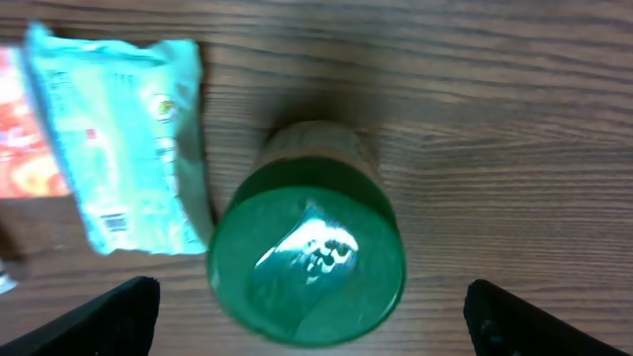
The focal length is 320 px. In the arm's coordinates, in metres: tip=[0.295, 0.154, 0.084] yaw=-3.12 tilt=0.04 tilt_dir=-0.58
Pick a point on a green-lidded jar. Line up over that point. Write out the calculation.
Green-lidded jar: at (308, 262)
Going straight down, the gripper lands at: (313, 282)
Offset right in the image ~ -0.002 m
Offset up in the image ~ 0.007 m
Image right, in the arm's axes = (cos(yaw), sin(yaw)) = (cos(-3.12), sin(-3.12)) = (-1.000, -0.022)
Image up, in the arm's axes = (-sin(yaw), cos(yaw)) = (0.022, -1.000)
Move = offset right * image right + offset up * image up = -0.002 * (-1.000, -0.022) + 0.007 * (0.022, -1.000) = (0.002, -0.007) m
New position = tip + move = (0.295, 0.154) + (0.002, -0.007) = (0.297, 0.147) m
Length of the move = sqrt(0.002**2 + (-0.007)**2) = 0.007 m
Lined up before moving (within 0.02 m)? 0.007 < 0.02, so yes
